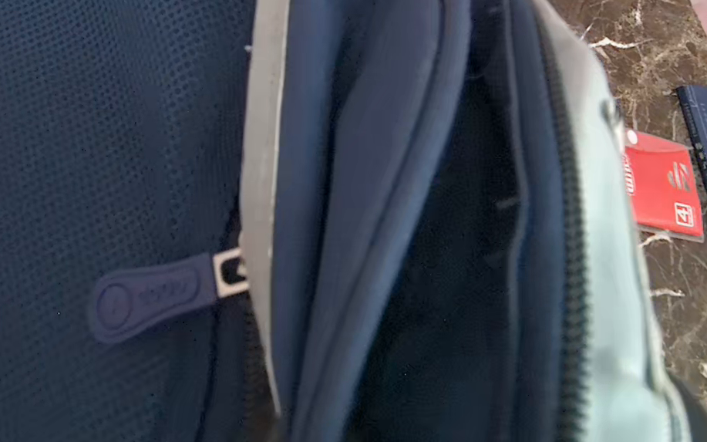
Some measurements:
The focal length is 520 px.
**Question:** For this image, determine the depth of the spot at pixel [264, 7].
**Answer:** Approximately 92 mm.

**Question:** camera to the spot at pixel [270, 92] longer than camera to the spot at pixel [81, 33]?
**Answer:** no

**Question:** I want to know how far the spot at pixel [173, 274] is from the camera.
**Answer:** Looks like 114 mm.

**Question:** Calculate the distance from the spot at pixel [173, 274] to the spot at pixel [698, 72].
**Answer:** Roughly 634 mm in a straight line.

